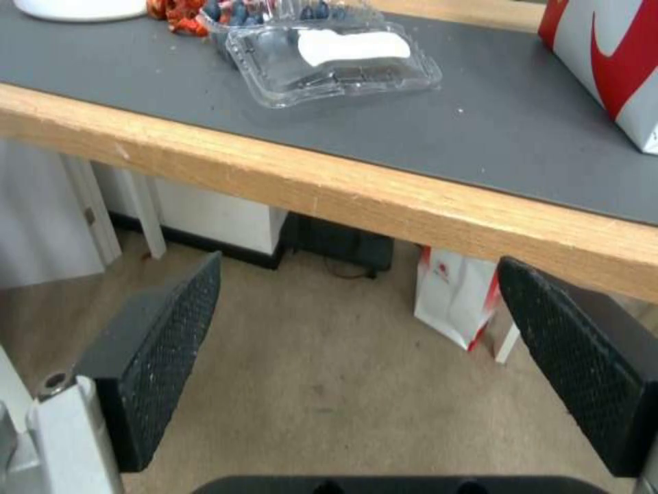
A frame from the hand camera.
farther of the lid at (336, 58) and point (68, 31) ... point (68, 31)
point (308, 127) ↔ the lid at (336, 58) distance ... 2.5 inches
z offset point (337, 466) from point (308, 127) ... 23.6 inches
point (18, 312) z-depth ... 42.7 inches
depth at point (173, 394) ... 3.3 inches
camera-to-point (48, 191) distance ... 41.2 inches
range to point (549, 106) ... 12.6 inches
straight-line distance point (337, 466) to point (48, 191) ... 42.9 inches
